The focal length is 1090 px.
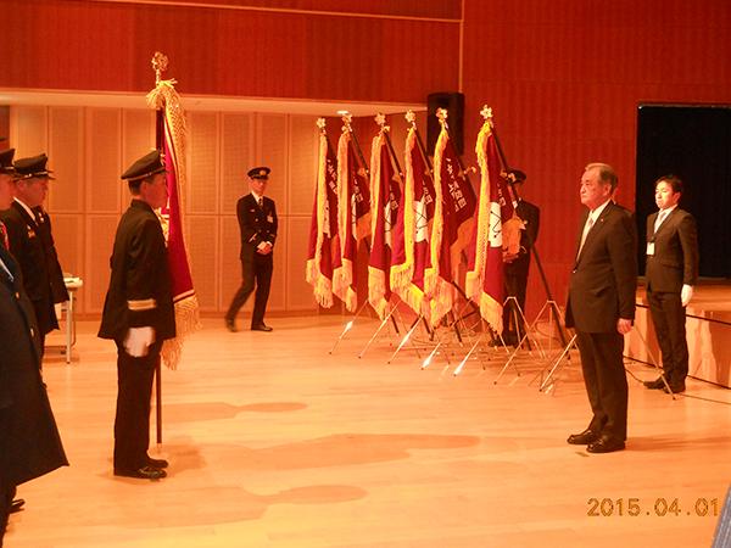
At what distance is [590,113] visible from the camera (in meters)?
11.2

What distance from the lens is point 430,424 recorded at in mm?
6535

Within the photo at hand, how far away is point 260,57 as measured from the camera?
1065 centimetres

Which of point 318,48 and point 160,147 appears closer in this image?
point 160,147

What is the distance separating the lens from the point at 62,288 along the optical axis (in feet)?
24.6

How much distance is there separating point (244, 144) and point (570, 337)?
184 inches

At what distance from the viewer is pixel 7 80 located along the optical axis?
10.0 m

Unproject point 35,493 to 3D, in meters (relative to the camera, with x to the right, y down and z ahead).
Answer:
(-1.49, 0.99, 4.94)

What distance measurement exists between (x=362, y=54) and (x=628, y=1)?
278cm

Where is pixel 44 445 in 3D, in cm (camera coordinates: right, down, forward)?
(-91, 48, 308)

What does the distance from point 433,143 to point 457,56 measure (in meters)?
0.95

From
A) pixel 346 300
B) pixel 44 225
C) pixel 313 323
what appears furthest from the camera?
pixel 313 323

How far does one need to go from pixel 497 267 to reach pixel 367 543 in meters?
4.04

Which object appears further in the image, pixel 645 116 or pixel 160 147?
pixel 645 116

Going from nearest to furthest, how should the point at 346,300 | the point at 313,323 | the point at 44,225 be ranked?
the point at 44,225, the point at 346,300, the point at 313,323

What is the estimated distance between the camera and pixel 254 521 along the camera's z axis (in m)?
4.55

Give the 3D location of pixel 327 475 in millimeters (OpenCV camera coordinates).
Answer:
(-186, 980, 5312)

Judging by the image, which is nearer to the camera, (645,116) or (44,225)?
(44,225)

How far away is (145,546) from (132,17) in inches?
280

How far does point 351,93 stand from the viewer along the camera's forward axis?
35.9 ft

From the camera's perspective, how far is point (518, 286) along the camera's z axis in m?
9.67

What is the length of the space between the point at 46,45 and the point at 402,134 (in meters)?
3.65

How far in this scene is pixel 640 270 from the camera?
1331cm
